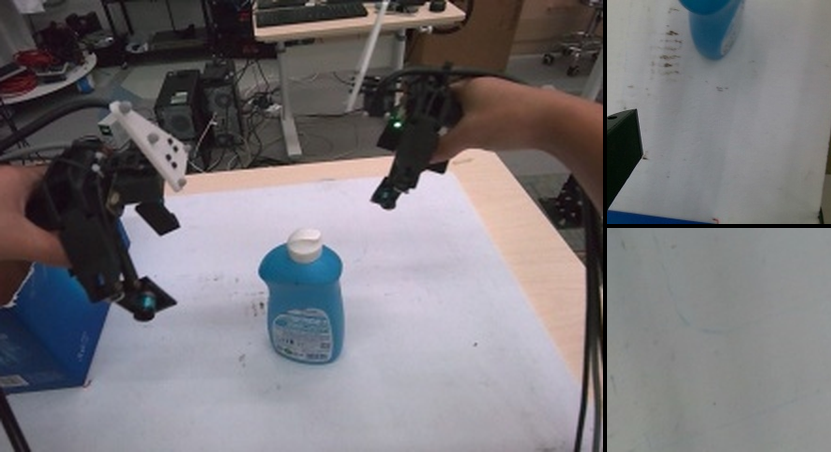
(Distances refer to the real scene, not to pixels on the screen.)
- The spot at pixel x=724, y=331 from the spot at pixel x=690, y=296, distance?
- 3.9 cm
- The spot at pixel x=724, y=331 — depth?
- 28.8 cm
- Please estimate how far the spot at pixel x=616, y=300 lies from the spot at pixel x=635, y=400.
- 7.9 cm
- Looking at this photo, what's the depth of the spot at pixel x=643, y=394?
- 26.8 cm
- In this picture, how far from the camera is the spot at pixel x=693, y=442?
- 28.0 cm
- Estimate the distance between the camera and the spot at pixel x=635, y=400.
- 26.6 cm
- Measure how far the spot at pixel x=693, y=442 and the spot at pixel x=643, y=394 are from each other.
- 5.6 cm
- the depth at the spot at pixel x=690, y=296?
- 27.9 cm
